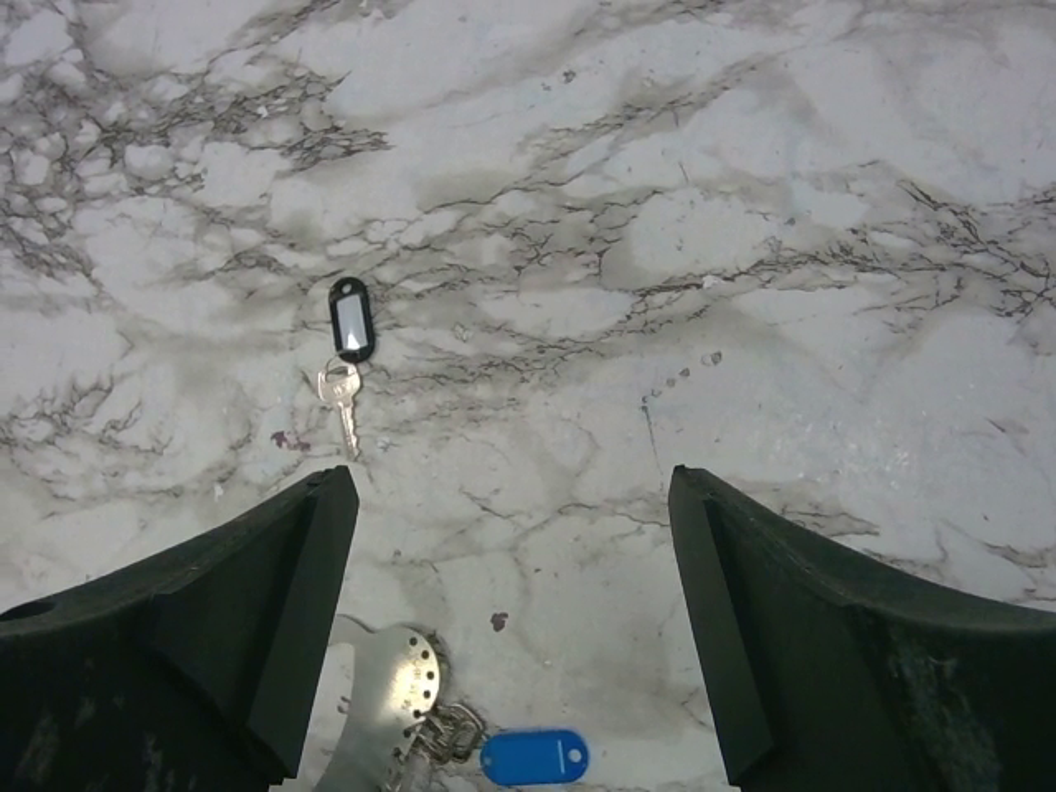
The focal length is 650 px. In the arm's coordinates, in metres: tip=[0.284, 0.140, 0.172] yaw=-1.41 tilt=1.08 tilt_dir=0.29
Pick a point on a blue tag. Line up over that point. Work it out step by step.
Blue tag: at (548, 754)
Where the gripper would land: (607, 506)
Offset right in the picture ≈ -0.030 m
Offset up in the picture ≈ -0.108 m
Picture right, in the arm's axes = (cos(yaw), sin(yaw)) = (cos(-1.41), sin(-1.41)) = (0.160, -0.987)
Picture up, in the arm's axes = (-sin(yaw), cos(yaw)) = (0.987, 0.160)
Move = offset right * picture right + offset up * picture up = -0.030 * (0.160, -0.987) + (-0.108) * (0.987, 0.160) = (-0.111, 0.012) m
Target = tip + move = (0.284, 0.140) + (-0.111, 0.012) = (0.173, 0.152) m
Distance to move = sqrt((-0.111)^2 + 0.012^2) = 0.112 m
Already lined up (within 0.02 m)? 0.112 >= 0.02, so no
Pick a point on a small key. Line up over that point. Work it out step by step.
Small key: at (339, 383)
Where the gripper would land: (607, 506)
Offset right in the picture ≈ -0.139 m
Offset up in the picture ≈ 0.067 m
Picture right, in the arm's axes = (cos(yaw), sin(yaw)) = (cos(-1.41), sin(-1.41)) = (0.160, -0.987)
Picture up, in the arm's axes = (-sin(yaw), cos(yaw)) = (0.987, 0.160)
Move = offset right * picture right + offset up * picture up = -0.139 * (0.160, -0.987) + 0.067 * (0.987, 0.160) = (0.044, 0.148) m
Target = tip + move = (0.284, 0.140) + (0.044, 0.148) = (0.328, 0.288) m
Distance to move = sqrt(0.044^2 + 0.148^2) = 0.154 m
Already lined up (within 0.02 m)? 0.154 >= 0.02, so no
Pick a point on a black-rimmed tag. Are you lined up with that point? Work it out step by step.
Black-rimmed tag: at (350, 304)
Where the gripper would land: (607, 506)
Offset right in the picture ≈ -0.131 m
Offset up in the picture ≈ 0.108 m
Picture right, in the arm's axes = (cos(yaw), sin(yaw)) = (cos(-1.41), sin(-1.41)) = (0.160, -0.987)
Picture up, in the arm's axes = (-sin(yaw), cos(yaw)) = (0.987, 0.160)
Move = offset right * picture right + offset up * picture up = -0.131 * (0.160, -0.987) + 0.108 * (0.987, 0.160) = (0.086, 0.147) m
Target = tip + move = (0.284, 0.140) + (0.086, 0.147) = (0.370, 0.287) m
Distance to move = sqrt(0.086^2 + 0.147^2) = 0.170 m
Lined up (within 0.02 m)? 0.170 >= 0.02, so no
